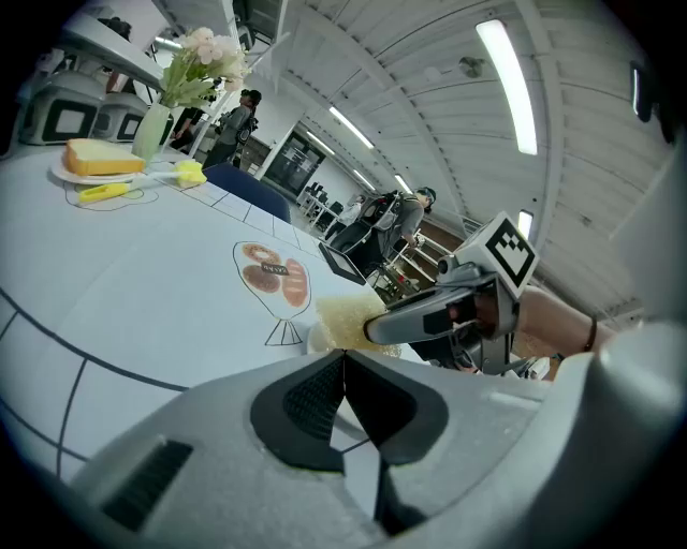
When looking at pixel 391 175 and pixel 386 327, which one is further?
pixel 391 175

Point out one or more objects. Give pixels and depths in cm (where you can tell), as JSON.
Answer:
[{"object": "white plate", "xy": [317, 342], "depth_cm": 15.8}, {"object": "yellowish mesh scrubber", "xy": [341, 321]}]

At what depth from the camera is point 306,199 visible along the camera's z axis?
168.20 inches

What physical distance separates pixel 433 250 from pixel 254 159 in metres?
5.325

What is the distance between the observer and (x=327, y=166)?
3993 mm

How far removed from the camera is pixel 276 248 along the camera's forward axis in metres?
0.292

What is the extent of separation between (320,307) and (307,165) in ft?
16.002

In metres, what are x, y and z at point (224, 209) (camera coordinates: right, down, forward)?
(-0.238, -0.122, 0.272)

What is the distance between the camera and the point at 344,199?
4340mm

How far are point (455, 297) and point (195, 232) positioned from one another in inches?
11.97

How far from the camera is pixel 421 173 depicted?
10.521 feet

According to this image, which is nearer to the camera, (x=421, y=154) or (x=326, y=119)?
(x=421, y=154)

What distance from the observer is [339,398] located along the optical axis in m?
0.094

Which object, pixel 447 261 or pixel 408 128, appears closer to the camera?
pixel 447 261

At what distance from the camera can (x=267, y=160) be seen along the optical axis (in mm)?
3623

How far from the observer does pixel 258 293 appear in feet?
0.558

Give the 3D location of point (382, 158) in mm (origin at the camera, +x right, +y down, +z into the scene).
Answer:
(1007, -2886, 3624)

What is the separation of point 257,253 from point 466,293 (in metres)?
0.270
